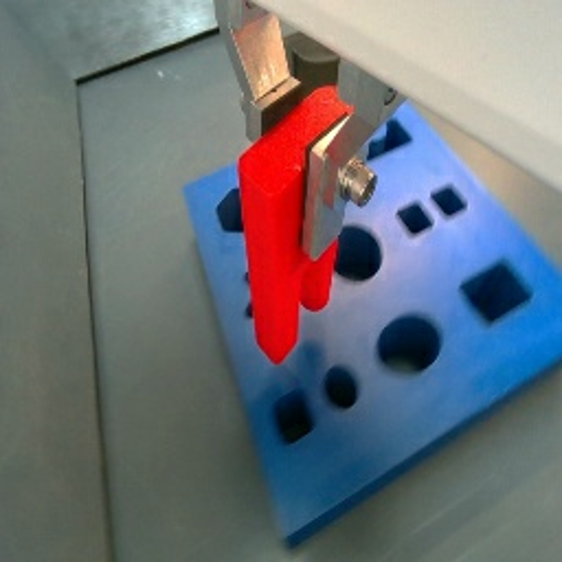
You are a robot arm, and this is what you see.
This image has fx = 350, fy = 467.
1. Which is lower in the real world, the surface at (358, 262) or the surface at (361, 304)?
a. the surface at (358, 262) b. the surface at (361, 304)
a
